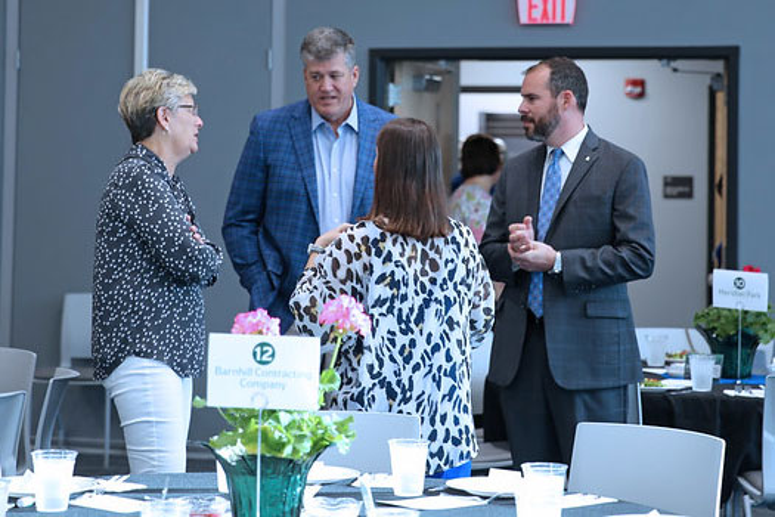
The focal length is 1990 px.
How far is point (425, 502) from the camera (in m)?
3.994
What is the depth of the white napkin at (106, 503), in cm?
390.3
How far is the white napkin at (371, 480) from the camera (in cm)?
430.2
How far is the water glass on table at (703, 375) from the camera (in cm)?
738.3
